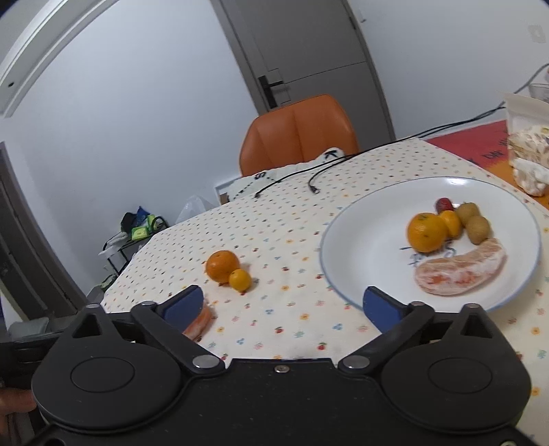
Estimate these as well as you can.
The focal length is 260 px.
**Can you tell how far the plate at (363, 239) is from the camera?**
26.1 centimeters

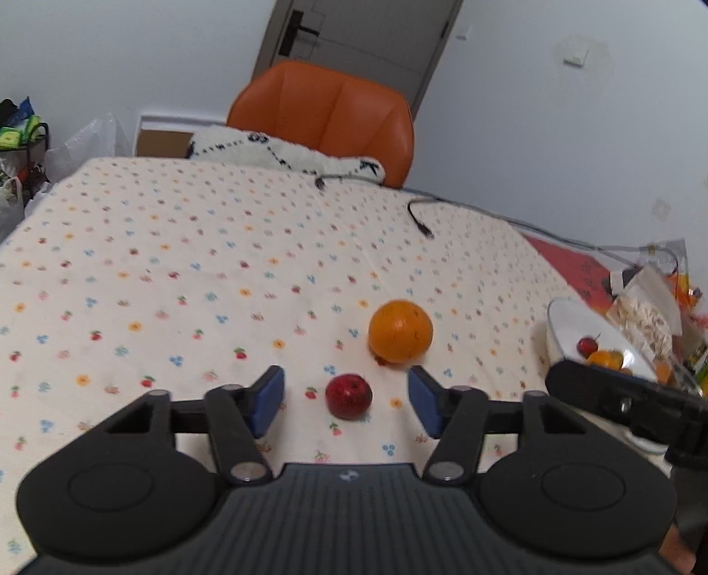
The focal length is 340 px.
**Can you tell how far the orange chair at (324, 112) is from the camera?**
80.5 centimeters

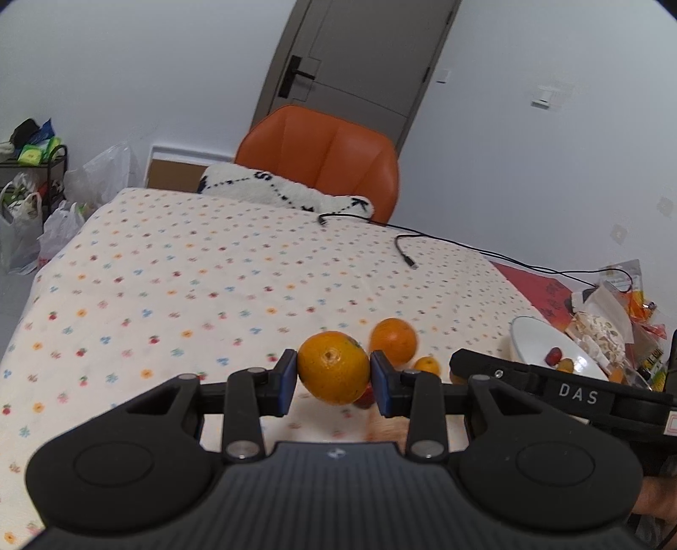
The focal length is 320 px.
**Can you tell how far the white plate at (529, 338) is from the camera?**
35.7 centimeters

